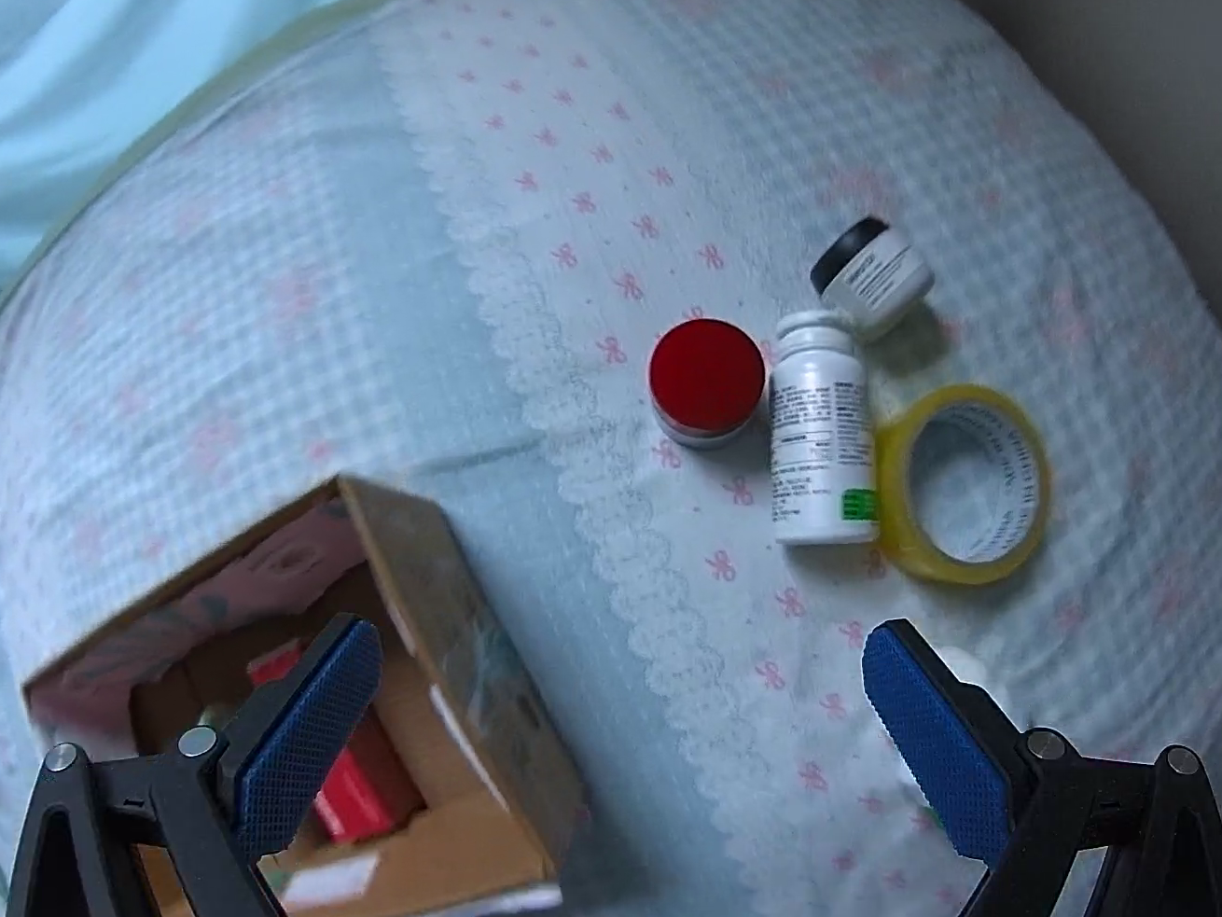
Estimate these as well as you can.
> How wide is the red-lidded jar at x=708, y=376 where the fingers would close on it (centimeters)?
4.8 cm
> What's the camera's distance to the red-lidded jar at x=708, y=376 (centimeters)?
22.3 cm from the camera.
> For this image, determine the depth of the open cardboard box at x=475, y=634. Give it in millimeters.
Close to 208 mm.
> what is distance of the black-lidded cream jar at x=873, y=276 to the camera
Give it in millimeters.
232 mm.
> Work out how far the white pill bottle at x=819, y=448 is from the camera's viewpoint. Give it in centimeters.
Looks like 21.9 cm.
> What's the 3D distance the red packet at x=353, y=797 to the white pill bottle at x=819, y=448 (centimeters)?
Just about 25.3 cm.
